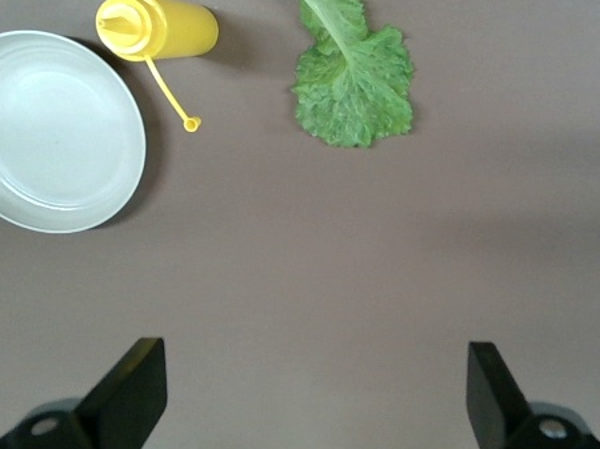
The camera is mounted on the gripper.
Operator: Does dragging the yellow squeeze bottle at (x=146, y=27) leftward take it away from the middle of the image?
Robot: yes
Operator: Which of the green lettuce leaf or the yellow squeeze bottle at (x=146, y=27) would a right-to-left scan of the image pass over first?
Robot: the green lettuce leaf
